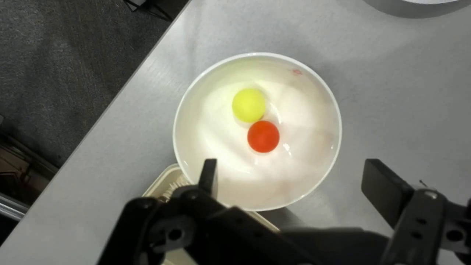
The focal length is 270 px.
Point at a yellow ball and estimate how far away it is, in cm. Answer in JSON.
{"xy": [248, 105], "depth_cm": 30.5}
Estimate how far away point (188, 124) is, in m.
0.305
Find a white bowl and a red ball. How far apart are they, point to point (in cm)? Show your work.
White bowl: pixel (305, 121), depth ≈ 32.2 cm
Red ball: pixel (263, 137), depth ≈ 31.7 cm
Gap in the image plane ≈ 5.4 cm
Depth gap = 32.2 − 31.7 = 0.5 cm
Distance = √(gap in the image plane² + depth gap²) = √(5.4² + 0.5²) = 5.4 cm
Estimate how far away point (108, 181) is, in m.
0.393
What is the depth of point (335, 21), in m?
0.312
